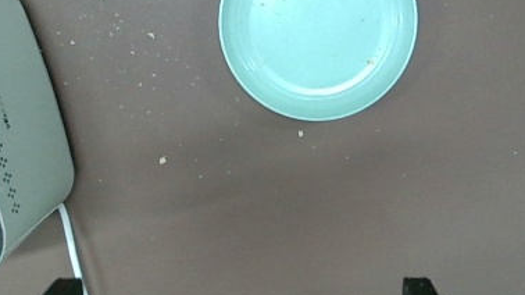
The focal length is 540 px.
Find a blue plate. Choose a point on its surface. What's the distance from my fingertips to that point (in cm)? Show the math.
Where the fingertips would meet: pixel (245, 289), depth ≈ 16.4 cm
Blue plate: pixel (320, 6), depth ≈ 55.3 cm
Forward = object depth - fingertip depth = 55.3 - 16.4 = 38.9 cm
Right of the fingertips ≈ 5.2 cm
Down from the fingertips ≈ -14.3 cm
Straight-line distance = sqrt(forward^2 + right^2 + down^2) = sqrt(38.9^2 + 5.2^2 + (-14.3)^2) = 41.8 cm
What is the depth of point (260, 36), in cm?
55.7
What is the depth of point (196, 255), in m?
0.600
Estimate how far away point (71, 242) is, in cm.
58.9
